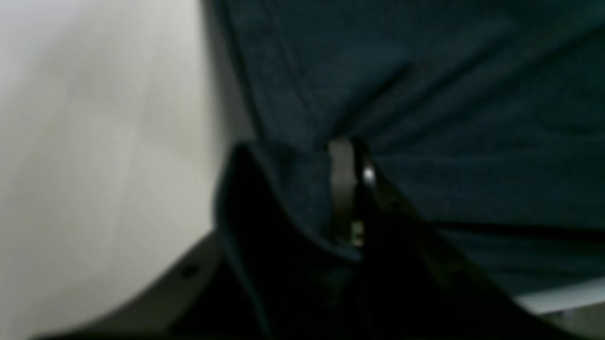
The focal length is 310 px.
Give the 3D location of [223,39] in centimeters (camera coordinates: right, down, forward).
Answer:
(-3.2, -5.5, 13.2)

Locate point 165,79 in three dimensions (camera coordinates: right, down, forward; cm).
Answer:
(-5.7, -3.8, 13.3)

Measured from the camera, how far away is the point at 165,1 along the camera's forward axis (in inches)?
5.17

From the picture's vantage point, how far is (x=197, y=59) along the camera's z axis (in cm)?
13.5

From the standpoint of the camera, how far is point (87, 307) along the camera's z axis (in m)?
0.134

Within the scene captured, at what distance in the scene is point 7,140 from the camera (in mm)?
124

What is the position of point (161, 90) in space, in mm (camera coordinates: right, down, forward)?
(-58, -33, 133)

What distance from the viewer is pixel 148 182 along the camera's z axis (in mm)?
135

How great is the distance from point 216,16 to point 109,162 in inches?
2.96

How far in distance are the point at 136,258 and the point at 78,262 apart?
0.071 feet

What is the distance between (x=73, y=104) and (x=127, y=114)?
0.019m

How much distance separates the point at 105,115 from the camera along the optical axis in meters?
0.130

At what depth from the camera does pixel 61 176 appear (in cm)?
12.9

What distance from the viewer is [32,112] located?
12.5 centimetres

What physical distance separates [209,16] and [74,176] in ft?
0.282

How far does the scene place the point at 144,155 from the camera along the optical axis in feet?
0.440

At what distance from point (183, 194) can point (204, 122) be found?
3.3 cm
